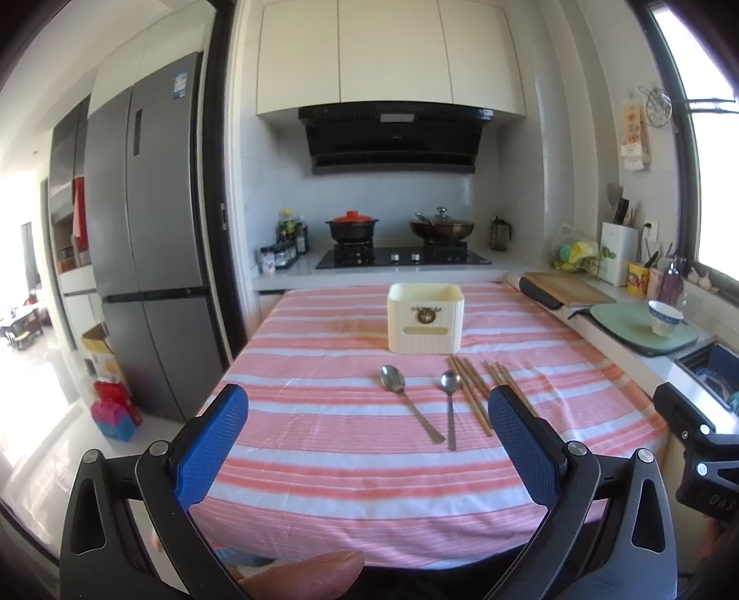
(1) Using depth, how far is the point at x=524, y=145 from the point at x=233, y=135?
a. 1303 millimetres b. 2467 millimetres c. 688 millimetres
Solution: a
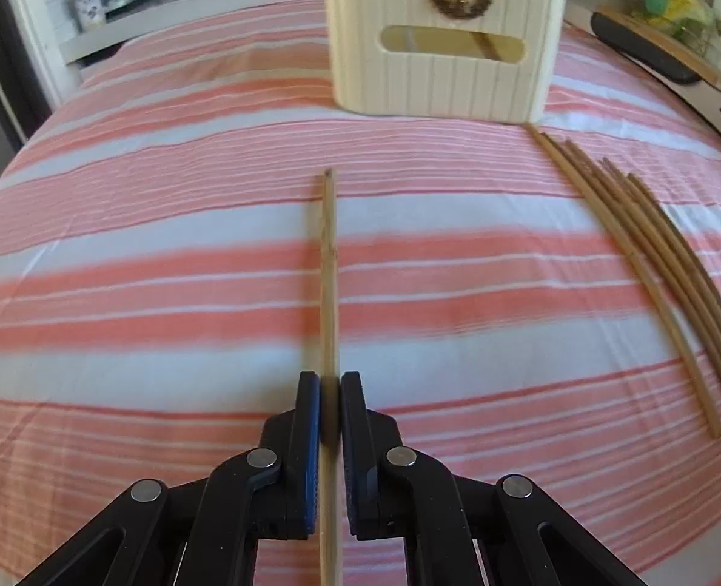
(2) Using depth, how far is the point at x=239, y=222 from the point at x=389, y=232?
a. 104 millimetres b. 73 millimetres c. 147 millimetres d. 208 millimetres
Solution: b
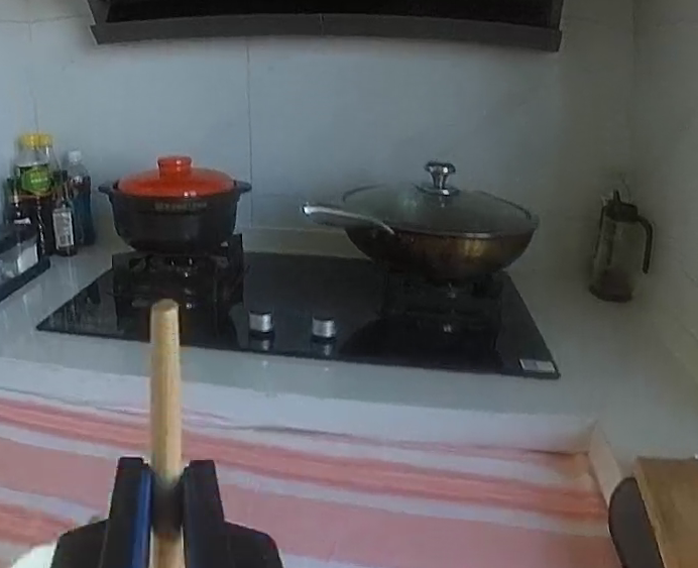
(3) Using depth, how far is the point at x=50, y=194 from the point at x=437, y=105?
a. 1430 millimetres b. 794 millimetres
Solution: b
